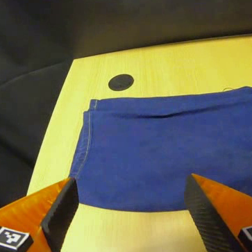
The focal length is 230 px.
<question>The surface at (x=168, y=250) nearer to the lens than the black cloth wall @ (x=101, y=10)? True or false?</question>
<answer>True</answer>
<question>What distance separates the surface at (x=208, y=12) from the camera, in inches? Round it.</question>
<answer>Somewhere near 16 inches.</answer>
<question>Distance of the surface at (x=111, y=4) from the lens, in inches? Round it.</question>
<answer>Somewhere near 16 inches.</answer>
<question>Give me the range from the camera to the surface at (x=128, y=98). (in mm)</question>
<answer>Close to 399 millimetres.</answer>
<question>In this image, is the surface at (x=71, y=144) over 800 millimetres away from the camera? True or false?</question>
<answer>False</answer>
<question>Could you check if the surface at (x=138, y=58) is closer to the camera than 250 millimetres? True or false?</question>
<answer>False</answer>
